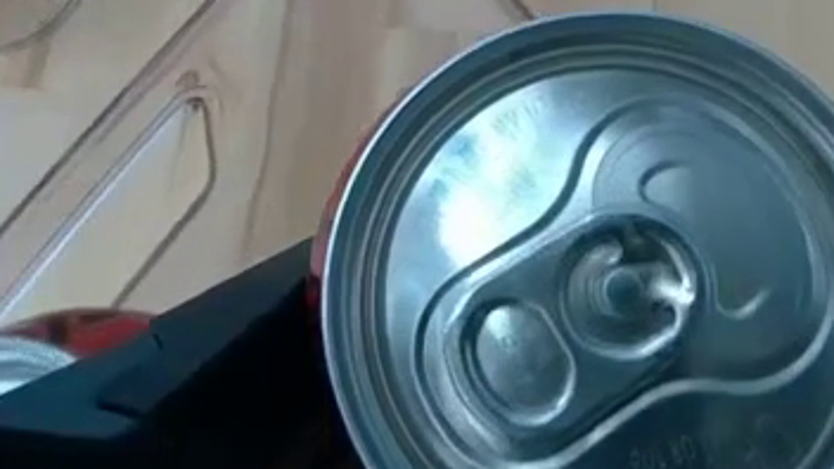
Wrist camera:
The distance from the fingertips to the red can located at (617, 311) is 29 millimetres.
